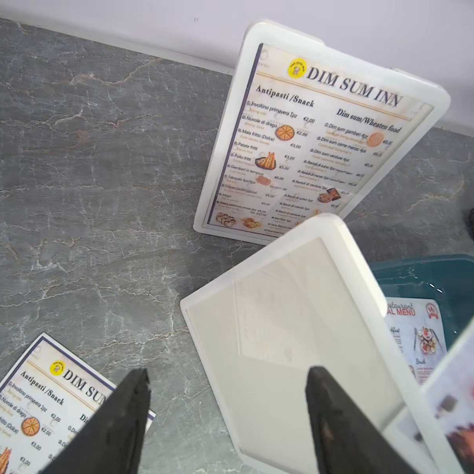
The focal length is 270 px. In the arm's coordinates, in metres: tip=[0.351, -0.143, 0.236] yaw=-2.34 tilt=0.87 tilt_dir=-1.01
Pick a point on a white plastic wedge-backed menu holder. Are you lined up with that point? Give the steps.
White plastic wedge-backed menu holder: at (326, 117)
Spot straight below the gripper: (168, 358)
Error right in the image ≈ 0.100 m
Error up in the image ≈ 0.175 m
Image right, in the arm's axes = (cos(yaw), sin(yaw)) = (cos(-2.34), sin(-2.34)) = (-0.696, -0.718)
Image up, in the arm's axes = (-sin(yaw), cos(yaw)) = (0.718, -0.696)
Move = error right * image right + error up * image up = 0.100 * (-0.696, -0.718) + 0.175 * (0.718, -0.696) = (0.056, -0.194) m
New position = tip + move = (0.351, -0.143) + (0.056, -0.194) = (0.407, -0.337) m
Length of the move = sqrt(0.056^2 + (-0.194)^2) = 0.202 m
Lined up (within 0.02 m)? 0.202 >= 0.02, so no
